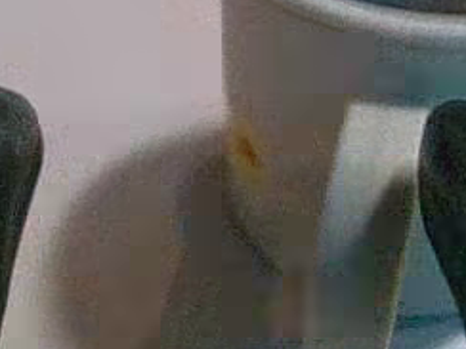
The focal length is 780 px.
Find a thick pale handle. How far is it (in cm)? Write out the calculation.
Pixel: (371, 191)
Endpoints: (320, 229), (405, 244)
Size in the image = sqrt((405 - 320)**2 + (244 - 229)**2) = 86 px
Actual size ~ 1.1 cm
Depth = focal length * actual size / size in the image = 780 * 1.1 / 86 = 10.0 cm
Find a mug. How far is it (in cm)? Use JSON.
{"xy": [344, 20], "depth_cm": 11.3}
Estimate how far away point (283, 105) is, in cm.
13.4
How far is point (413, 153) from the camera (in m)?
0.109
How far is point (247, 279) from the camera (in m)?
0.163
